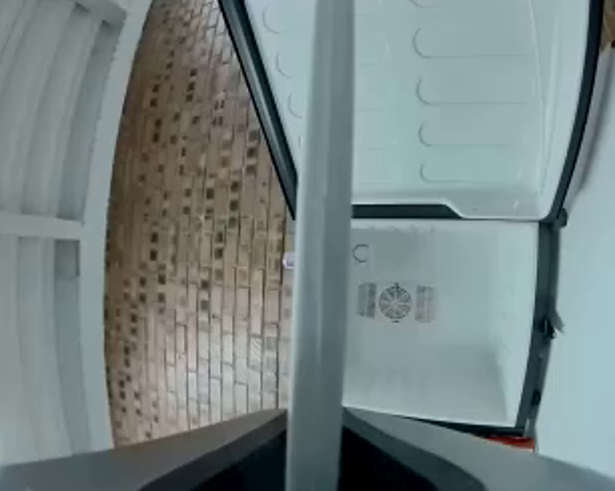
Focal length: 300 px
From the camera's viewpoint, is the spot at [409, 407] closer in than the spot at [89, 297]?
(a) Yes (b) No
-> a
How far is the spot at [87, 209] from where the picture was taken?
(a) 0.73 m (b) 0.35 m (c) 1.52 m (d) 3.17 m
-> c
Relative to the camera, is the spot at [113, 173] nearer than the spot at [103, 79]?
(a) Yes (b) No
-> a
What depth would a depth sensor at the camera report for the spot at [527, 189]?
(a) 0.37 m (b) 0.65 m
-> a
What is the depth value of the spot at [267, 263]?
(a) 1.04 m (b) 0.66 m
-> a
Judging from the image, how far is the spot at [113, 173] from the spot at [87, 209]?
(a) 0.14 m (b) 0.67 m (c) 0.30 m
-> c
